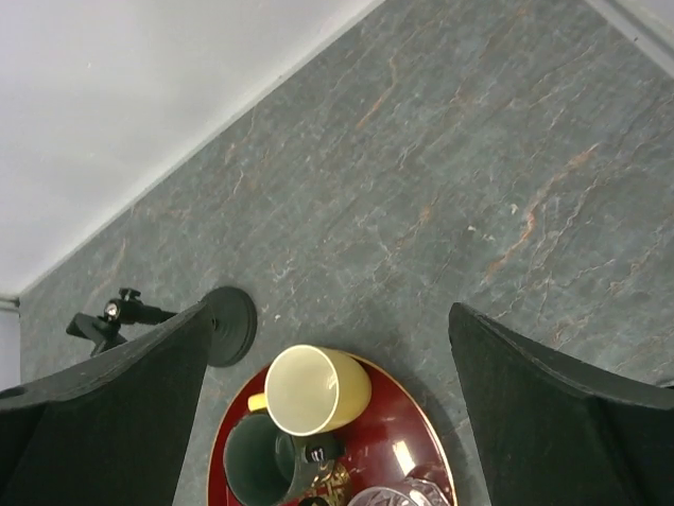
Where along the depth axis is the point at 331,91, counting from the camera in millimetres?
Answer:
604 mm
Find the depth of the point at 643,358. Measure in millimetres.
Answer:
351 mm
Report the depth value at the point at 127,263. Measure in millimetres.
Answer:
730 mm
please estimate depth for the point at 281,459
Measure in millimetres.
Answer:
466 mm
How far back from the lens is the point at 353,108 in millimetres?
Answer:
576 mm
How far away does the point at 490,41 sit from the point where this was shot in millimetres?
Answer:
500 mm
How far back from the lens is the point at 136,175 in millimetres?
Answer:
757 mm
